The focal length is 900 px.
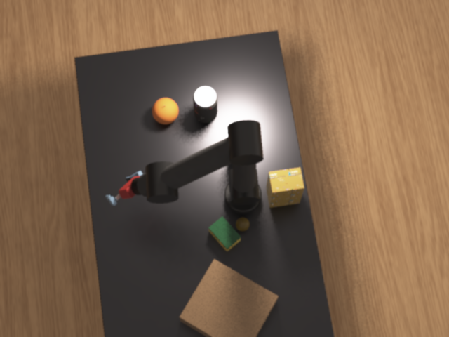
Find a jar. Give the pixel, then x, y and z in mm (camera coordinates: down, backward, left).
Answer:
(205,104), at (-198, -2784, 60)

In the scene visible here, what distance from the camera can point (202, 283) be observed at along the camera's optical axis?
2.671 metres

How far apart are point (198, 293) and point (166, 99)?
2.075ft

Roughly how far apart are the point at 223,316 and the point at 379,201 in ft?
3.588

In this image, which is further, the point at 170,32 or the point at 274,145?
the point at 170,32

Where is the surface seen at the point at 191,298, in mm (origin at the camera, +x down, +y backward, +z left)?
(384, -2657, 96)

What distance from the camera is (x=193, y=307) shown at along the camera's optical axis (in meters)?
2.649

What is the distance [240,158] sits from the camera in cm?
231.8

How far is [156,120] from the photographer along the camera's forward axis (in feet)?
9.419

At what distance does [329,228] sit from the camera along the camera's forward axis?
11.369 ft

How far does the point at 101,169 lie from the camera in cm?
286.1

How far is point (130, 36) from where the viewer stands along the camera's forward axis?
3.710 metres

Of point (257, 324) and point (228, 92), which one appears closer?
point (257, 324)

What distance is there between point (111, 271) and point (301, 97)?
1.246m

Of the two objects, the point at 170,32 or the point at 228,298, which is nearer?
the point at 228,298

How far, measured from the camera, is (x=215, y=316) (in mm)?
2641

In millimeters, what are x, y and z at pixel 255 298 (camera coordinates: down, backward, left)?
(384, -2658, -90)

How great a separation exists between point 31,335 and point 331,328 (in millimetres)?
1216
